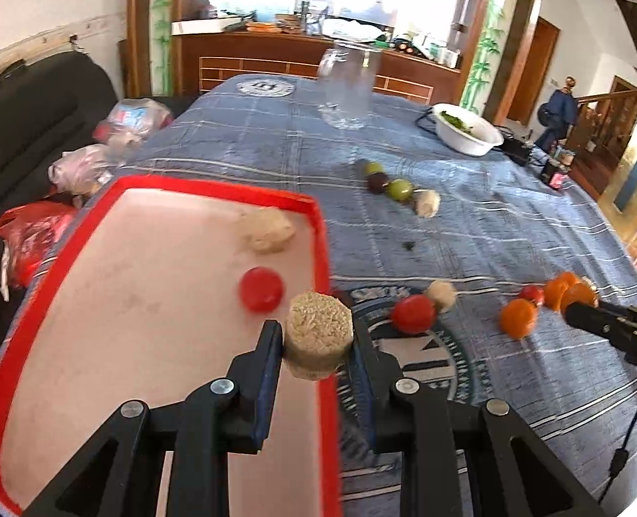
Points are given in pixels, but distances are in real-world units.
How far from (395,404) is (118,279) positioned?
0.711 ft

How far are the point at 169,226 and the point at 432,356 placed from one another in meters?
0.248

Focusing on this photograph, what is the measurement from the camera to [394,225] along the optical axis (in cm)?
31.7

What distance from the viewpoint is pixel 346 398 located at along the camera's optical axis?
18.1 centimetres

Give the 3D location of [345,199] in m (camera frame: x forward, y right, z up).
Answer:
(0.334, 0.030, 0.065)

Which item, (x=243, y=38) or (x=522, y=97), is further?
(x=522, y=97)

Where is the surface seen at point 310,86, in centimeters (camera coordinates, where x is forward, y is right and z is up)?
(61.2, -1.7, 39.0)

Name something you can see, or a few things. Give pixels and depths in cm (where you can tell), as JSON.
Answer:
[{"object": "beige cork-like chunk", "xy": [320, 331], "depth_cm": 10.4}, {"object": "red-rimmed white tray", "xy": [151, 183], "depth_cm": 25.8}, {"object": "red tomato", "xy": [261, 290], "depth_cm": 19.9}, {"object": "dark sofa", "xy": [8, 134]}]

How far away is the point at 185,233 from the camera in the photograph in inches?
9.83

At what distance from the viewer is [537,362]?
0.214m

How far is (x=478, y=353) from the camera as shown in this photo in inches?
8.63

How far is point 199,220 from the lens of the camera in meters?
0.264

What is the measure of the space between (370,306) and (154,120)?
3.057ft

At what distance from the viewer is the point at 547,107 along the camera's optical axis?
2.244 metres

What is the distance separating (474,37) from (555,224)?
1.001 metres

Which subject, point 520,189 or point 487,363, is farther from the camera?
point 520,189

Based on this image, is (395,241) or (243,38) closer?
(395,241)

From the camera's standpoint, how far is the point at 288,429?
15.8 centimetres
